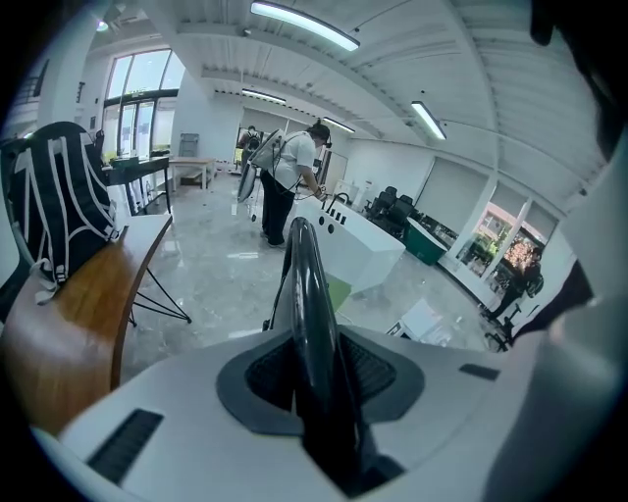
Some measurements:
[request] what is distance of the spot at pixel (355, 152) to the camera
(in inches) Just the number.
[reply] 200.2
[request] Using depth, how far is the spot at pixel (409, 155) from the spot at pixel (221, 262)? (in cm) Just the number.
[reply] 535.1
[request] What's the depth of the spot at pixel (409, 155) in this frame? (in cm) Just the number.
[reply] 358.9
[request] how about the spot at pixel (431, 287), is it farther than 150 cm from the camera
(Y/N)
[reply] Y
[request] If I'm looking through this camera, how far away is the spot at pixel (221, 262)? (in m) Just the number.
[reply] 1.330
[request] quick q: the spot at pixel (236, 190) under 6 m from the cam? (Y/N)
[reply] Y
